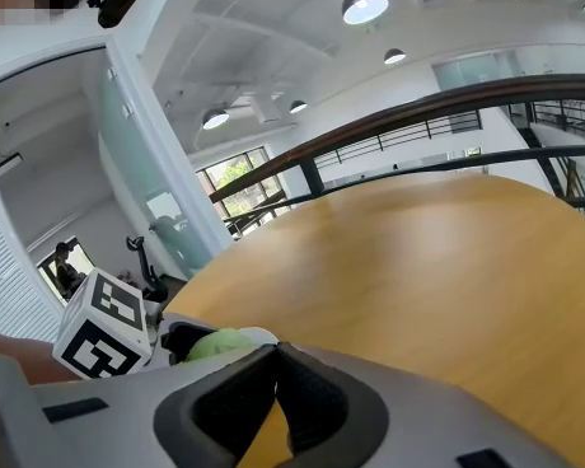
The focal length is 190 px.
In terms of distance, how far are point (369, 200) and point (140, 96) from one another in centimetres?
147.0

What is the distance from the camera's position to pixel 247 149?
18.023 ft

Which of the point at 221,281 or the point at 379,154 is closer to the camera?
the point at 221,281

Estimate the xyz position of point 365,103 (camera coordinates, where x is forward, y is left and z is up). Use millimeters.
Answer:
(4996, -2219, 3910)

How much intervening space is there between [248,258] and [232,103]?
13.982 feet

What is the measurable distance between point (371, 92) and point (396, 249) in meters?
6.456

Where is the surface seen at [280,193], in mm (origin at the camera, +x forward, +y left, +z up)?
(5963, 375, 1271)

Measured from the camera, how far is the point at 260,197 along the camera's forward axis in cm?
573.5

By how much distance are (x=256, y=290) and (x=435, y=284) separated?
309 mm

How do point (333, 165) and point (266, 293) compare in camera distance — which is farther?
point (333, 165)

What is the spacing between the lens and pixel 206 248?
1.223m

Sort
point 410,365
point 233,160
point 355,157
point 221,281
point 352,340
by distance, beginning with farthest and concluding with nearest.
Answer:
point 355,157 → point 233,160 → point 221,281 → point 352,340 → point 410,365

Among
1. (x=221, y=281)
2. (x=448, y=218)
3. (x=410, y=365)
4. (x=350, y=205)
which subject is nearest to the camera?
(x=410, y=365)

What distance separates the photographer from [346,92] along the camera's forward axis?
507.5 cm

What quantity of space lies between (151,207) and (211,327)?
1664mm

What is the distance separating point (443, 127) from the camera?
4318 millimetres

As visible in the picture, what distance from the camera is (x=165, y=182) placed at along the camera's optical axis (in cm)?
106.1

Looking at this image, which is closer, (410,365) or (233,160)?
(410,365)

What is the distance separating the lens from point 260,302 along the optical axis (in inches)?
13.10

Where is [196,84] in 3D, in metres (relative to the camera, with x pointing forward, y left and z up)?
(3.163, 1.948, 3.173)

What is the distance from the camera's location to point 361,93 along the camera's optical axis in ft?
16.032

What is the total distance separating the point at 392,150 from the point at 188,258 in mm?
6083

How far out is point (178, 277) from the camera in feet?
9.713
